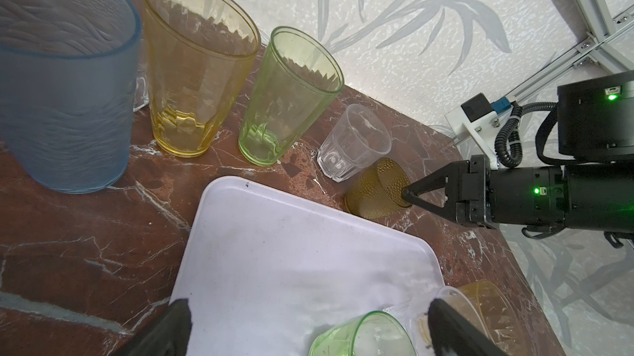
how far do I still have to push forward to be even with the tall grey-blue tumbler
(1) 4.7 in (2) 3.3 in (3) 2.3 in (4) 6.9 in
1

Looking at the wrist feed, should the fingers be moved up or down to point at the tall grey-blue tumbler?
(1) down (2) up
2

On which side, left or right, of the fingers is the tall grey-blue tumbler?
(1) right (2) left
2

